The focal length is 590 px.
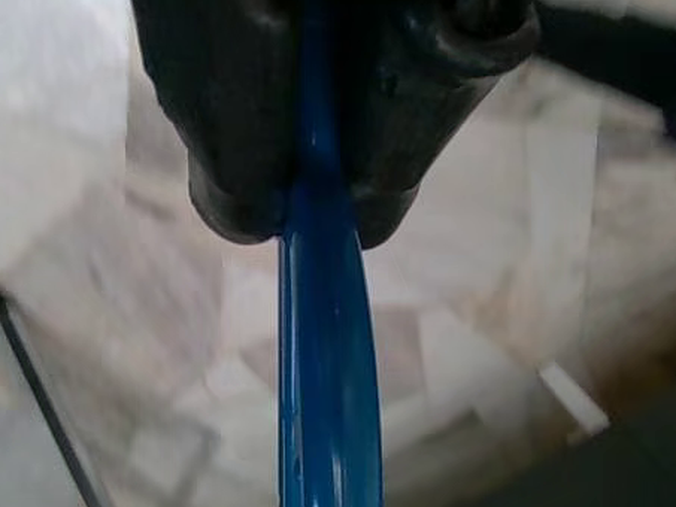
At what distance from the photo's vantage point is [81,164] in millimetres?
687

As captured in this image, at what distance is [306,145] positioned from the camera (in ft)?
0.240

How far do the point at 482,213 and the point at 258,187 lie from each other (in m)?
0.863

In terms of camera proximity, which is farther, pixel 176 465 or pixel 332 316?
pixel 176 465

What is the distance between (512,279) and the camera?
0.989m

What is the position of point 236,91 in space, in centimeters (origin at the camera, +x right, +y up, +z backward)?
(-1.0, 1.7, -6.1)

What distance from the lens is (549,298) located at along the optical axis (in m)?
1.038

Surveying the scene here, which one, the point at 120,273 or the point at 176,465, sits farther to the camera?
the point at 176,465

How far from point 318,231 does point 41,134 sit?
689 mm

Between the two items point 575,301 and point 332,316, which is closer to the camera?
point 332,316

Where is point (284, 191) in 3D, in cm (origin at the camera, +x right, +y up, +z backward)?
(-0.7, 0.8, -7.7)

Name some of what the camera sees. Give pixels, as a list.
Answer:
- blue hanger (324, 403)

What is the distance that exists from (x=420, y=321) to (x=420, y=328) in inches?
0.59

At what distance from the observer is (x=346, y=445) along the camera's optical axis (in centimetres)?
6.6

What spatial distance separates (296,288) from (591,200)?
3.212 ft

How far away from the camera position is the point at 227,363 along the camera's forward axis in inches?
35.15

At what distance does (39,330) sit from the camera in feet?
2.547

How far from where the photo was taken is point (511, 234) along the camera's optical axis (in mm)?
942
